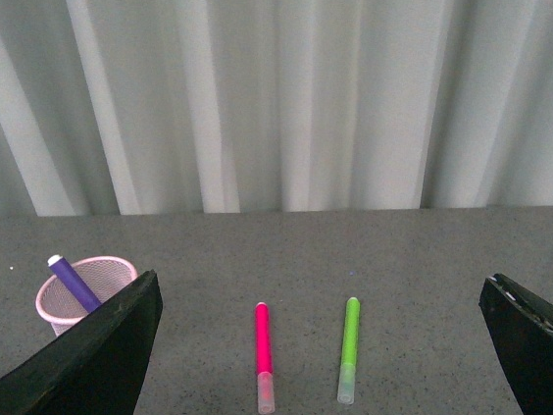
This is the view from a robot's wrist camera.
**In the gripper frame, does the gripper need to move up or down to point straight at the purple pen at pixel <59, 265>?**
Move the gripper down.

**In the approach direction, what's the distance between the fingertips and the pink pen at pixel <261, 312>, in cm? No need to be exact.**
It's 25 centimeters.

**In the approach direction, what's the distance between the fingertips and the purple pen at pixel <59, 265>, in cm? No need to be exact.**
It's 17 centimeters.

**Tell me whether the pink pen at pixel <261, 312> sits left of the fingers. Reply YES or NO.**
YES

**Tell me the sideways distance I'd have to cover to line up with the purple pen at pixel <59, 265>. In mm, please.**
Probably 192 millimeters left.

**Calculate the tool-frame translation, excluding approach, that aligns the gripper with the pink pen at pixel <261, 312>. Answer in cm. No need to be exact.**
Move the gripper 3 centimeters left and 28 centimeters down.

